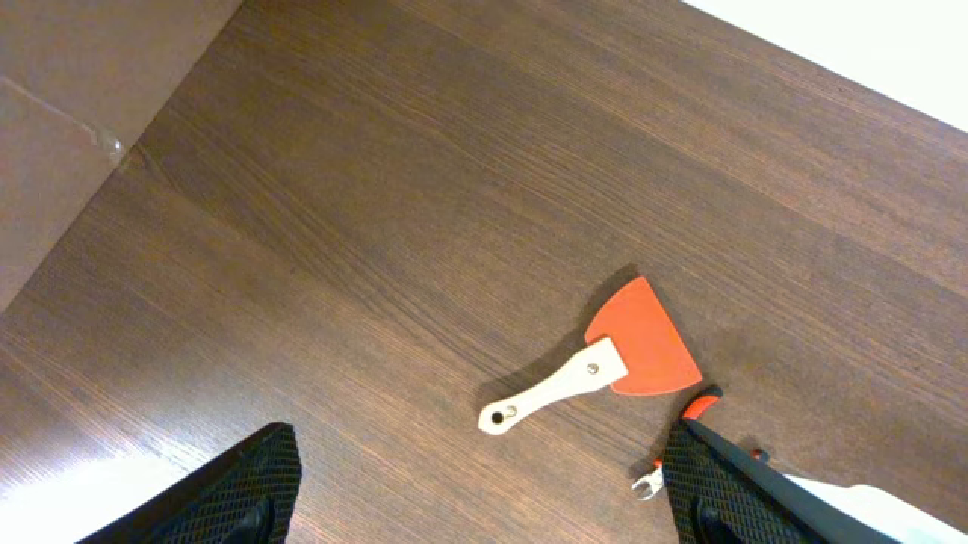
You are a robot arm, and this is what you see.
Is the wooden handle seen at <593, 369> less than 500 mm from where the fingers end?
Yes.
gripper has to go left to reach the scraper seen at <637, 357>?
No.
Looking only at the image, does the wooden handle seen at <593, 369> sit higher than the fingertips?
Yes.
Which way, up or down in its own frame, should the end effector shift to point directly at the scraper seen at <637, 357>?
Down.
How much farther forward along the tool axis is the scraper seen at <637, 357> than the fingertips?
~27.0 cm.
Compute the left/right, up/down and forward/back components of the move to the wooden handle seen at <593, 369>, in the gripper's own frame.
9.0 cm right, 18.2 cm down and 26.6 cm forward.
